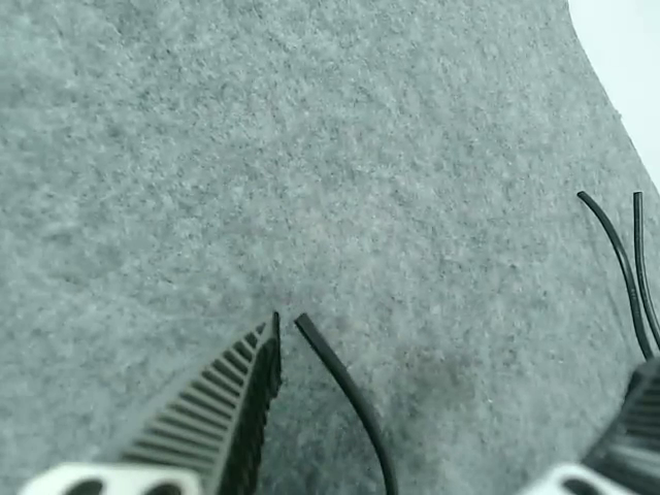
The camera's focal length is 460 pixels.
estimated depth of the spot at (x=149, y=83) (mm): 163
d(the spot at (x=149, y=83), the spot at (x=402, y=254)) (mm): 122
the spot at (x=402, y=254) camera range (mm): 209
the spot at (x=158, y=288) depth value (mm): 149
